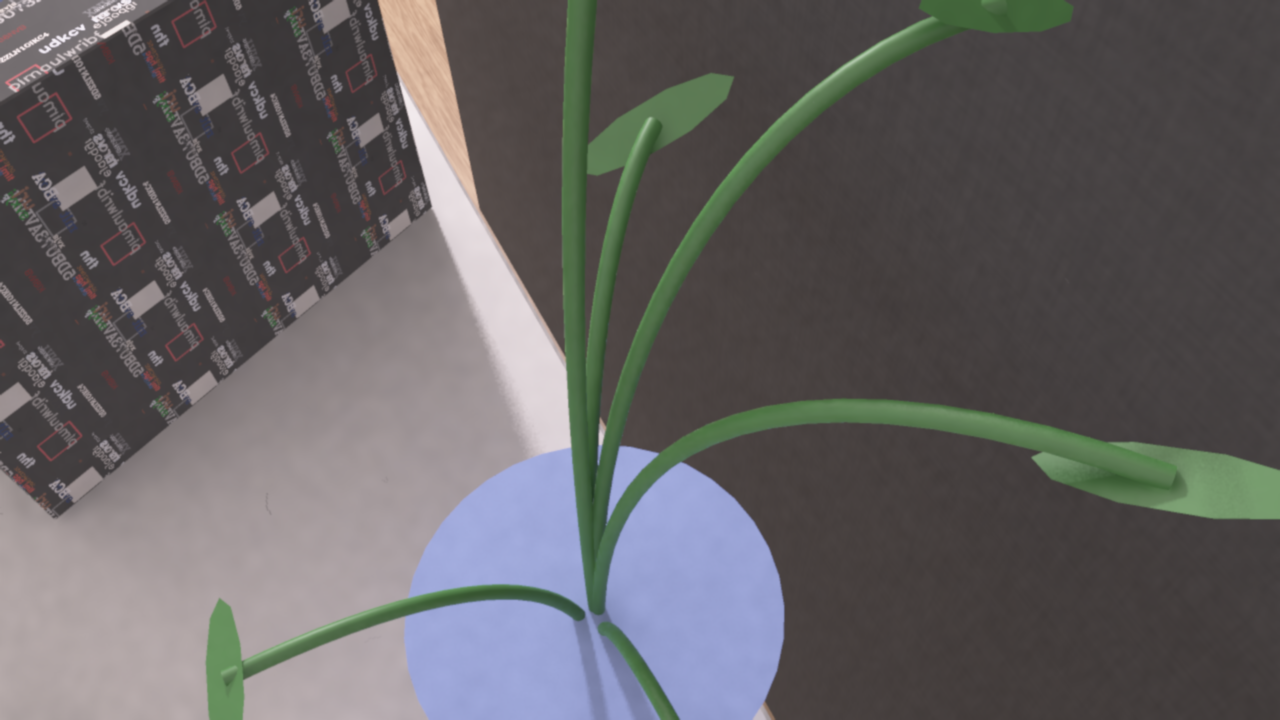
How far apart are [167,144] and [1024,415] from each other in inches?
13.83

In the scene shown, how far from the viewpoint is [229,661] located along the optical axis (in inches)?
9.17

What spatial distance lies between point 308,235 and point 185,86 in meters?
0.101

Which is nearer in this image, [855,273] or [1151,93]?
[1151,93]

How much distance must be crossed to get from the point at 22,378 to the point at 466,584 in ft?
0.667

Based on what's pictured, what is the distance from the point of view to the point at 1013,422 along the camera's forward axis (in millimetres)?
157

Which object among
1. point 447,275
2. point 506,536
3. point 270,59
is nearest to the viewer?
point 506,536

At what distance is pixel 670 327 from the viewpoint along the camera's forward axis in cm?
84.1

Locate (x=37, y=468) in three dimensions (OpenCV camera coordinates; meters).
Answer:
(-0.238, 0.043, 0.415)

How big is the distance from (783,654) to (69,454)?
0.639 m

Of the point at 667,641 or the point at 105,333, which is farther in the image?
the point at 105,333

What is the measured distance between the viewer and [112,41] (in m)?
0.352

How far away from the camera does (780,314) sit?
0.625m

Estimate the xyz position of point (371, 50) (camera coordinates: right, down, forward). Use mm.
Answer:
(-115, -132, 449)

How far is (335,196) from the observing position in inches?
18.71

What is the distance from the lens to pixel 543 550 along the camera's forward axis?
0.314 meters

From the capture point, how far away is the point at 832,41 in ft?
1.496

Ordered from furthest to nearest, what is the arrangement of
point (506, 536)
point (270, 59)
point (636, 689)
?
point (270, 59), point (506, 536), point (636, 689)

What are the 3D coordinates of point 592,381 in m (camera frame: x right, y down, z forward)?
(-0.011, 0.005, 0.234)

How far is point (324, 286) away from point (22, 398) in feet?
0.468

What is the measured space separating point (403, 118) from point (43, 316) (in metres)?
0.178

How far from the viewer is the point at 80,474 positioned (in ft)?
1.425
